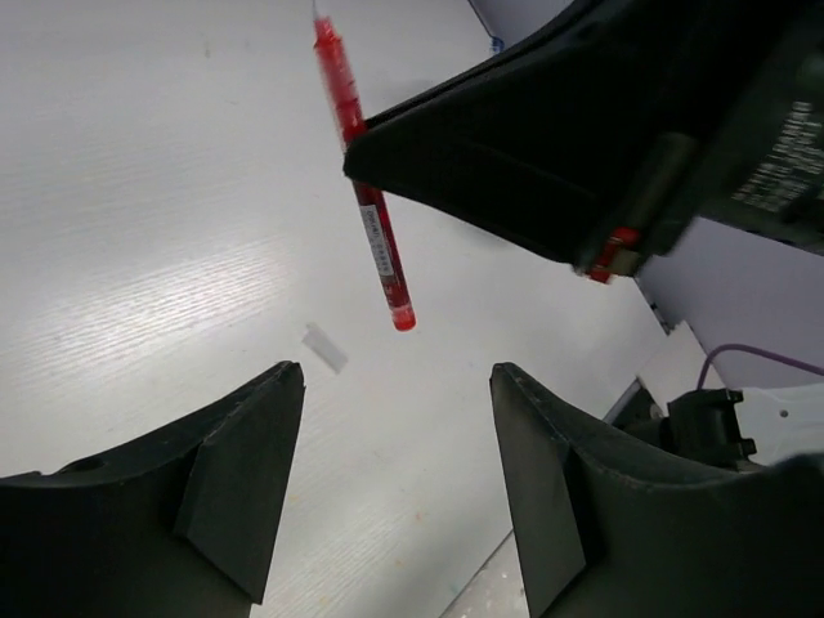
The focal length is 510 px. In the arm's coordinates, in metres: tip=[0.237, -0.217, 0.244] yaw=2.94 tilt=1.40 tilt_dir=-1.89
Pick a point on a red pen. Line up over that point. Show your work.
Red pen: at (336, 71)
Spot straight below the gripper: (208, 480)
Offset right in the picture: about -0.037 m (as if seen from straight overhead; perspective puts the point's pixel right of the landing spot)
Offset up in the picture: about 0.079 m
Picture right, in the arm's axes = (cos(yaw), sin(yaw)) = (cos(2.94), sin(2.94)) = (-0.980, 0.200)
Picture up, in the arm's axes = (-sin(yaw), cos(yaw)) = (-0.200, -0.980)
Move = offset right * picture right + offset up * picture up = -0.037 * (-0.980, 0.200) + 0.079 * (-0.200, -0.980) = (0.020, -0.085) m
New position = tip + move = (0.237, -0.217) + (0.020, -0.085) = (0.257, -0.302) m
Length of the move = sqrt(0.020^2 + (-0.085)^2) = 0.087 m
Lined up before moving (within 0.02 m)? 0.087 >= 0.02, so no
